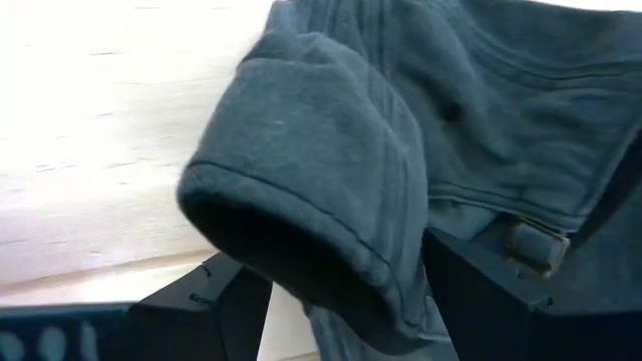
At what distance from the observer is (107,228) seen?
13.8 centimetres

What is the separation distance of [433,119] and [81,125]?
0.156 meters

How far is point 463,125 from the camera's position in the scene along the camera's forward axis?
6.01 inches

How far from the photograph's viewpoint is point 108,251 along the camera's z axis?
0.138 meters

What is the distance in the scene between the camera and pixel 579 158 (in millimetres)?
137

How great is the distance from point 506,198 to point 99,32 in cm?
19.4

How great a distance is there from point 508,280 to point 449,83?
105mm

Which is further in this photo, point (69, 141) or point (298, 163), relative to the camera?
point (69, 141)

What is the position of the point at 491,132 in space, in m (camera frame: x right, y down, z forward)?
(0.079, -0.024, 0.152)

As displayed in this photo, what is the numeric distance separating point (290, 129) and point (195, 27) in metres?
0.102

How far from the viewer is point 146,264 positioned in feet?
0.461

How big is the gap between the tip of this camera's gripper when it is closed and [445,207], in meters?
0.063

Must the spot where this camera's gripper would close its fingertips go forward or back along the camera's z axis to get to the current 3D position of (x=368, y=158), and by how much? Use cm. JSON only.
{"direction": "back", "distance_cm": 2.6}

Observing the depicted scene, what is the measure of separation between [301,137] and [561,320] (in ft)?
0.198

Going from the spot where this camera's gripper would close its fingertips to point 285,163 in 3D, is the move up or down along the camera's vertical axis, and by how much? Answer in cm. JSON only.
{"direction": "up", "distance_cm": 2.3}

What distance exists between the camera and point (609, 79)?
0.137m

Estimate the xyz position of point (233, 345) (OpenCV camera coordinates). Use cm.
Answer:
(-1.9, 3.4, 6.8)

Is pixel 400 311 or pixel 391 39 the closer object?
pixel 400 311

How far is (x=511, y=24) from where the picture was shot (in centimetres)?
15.6

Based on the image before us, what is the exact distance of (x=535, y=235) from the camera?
0.139 metres

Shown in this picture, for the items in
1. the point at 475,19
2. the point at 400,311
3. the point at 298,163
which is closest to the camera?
the point at 298,163

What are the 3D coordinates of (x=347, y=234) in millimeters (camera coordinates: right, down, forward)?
(6, 12, 75)

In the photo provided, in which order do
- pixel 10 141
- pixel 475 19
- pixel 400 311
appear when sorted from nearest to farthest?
pixel 400 311 < pixel 10 141 < pixel 475 19

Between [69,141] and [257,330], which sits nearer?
[257,330]

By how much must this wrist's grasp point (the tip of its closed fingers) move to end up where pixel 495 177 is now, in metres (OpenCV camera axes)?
(0.070, -0.022, 0.041)

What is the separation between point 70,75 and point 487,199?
191mm

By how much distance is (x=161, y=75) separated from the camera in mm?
142
